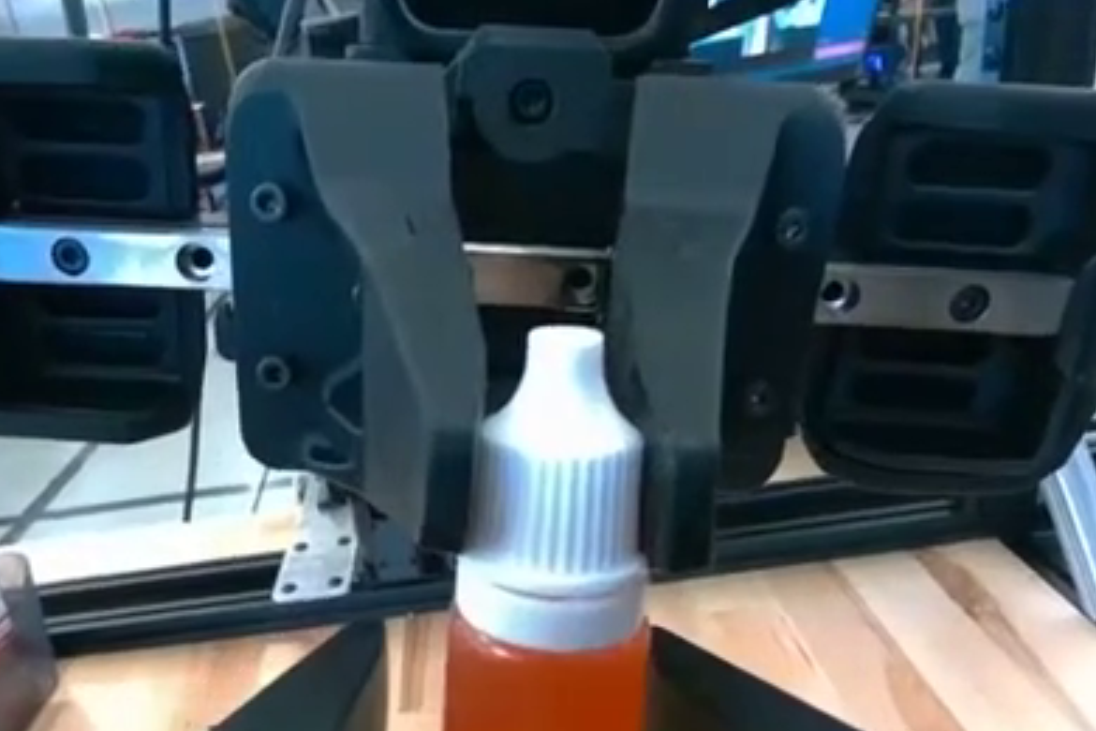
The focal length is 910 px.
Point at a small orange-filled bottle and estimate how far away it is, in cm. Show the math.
Location: (543, 715)
Endpoints: (456, 593), (641, 603)
Size in pixels = √((641 − 456)² + (603 − 593)²) = 185 px
Real size ≈ 1.5 cm
Distance from the camera = focal length × real size / size in pixels = 910 × 1.5 / 185 = 7.4 cm
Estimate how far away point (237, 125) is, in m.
0.12
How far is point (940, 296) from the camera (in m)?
0.14
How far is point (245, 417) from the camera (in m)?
0.14
